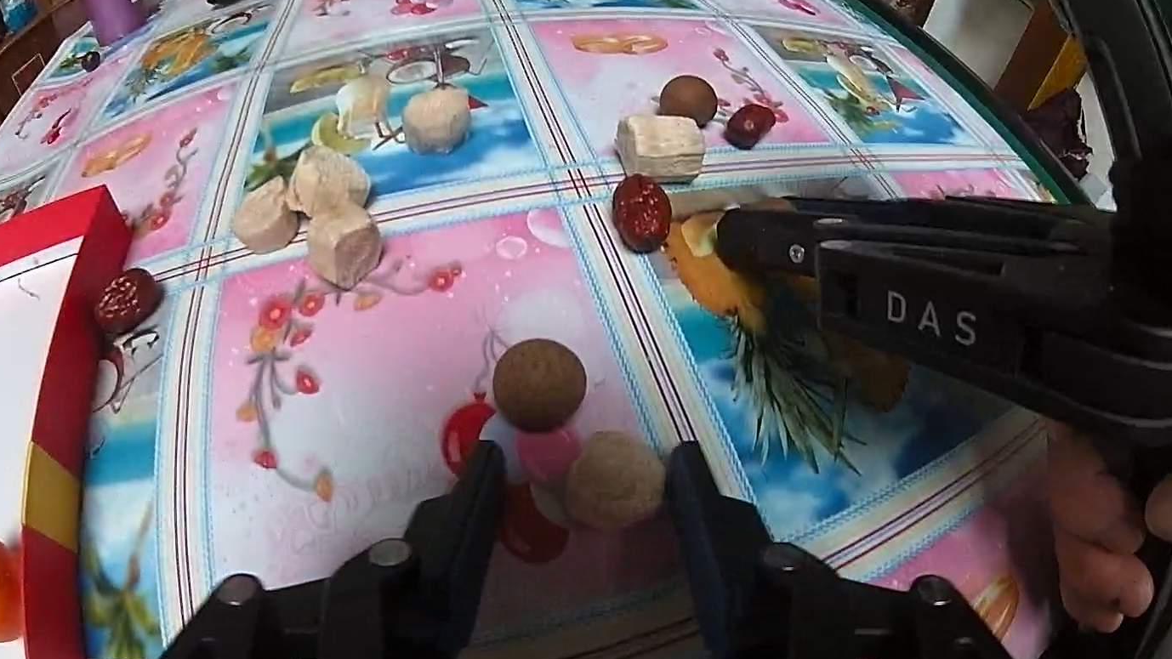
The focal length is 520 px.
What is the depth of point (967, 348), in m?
0.07
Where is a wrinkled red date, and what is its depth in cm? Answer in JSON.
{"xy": [639, 201], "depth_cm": 16.4}
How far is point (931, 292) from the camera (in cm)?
7.1
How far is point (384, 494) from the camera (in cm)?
11.9
